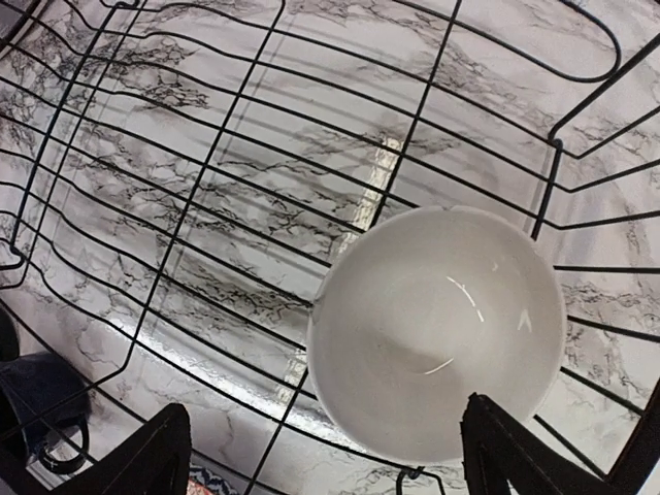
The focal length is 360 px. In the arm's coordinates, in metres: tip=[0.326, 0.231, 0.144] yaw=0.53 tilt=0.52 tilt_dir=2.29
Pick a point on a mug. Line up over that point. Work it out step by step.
Mug: pixel (35, 381)
Going straight down, the gripper lands at: (339, 361)
Error right in the image: about -0.238 m
Error up in the image: about -0.048 m
Image right, in the arm's axes = (cos(yaw), sin(yaw)) = (cos(0.53), sin(0.53)) = (0.863, 0.506)
Image up, in the arm's axes = (-sin(yaw), cos(yaw)) = (-0.506, 0.863)
Move = error right * image right + error up * image up = -0.238 * (0.863, 0.506) + (-0.048) * (-0.506, 0.863) = (-0.181, -0.162) m
Goal = tip + move = (0.326, 0.231) + (-0.181, -0.162) = (0.145, 0.069) m
Distance to move = sqrt((-0.181)^2 + (-0.162)^2) = 0.243 m
Lined up to begin with (within 0.02 m)? 0.243 >= 0.02, so no
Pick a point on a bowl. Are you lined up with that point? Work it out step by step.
Bowl: pixel (438, 309)
Going straight down, the gripper lands at: (339, 361)
Error right in the image: about 0.057 m
Error up in the image: about 0.019 m
Image right, in the arm's axes = (cos(yaw), sin(yaw)) = (cos(0.53), sin(0.53)) = (0.863, 0.506)
Image up, in the arm's axes = (-sin(yaw), cos(yaw)) = (-0.506, 0.863)
Move = error right * image right + error up * image up = 0.057 * (0.863, 0.506) + 0.019 * (-0.506, 0.863) = (0.040, 0.045) m
Goal = tip + move = (0.326, 0.231) + (0.040, 0.045) = (0.366, 0.276) m
Distance to move = sqrt(0.040^2 + 0.045^2) = 0.060 m
Lined up (within 0.02 m)? 0.060 >= 0.02, so no
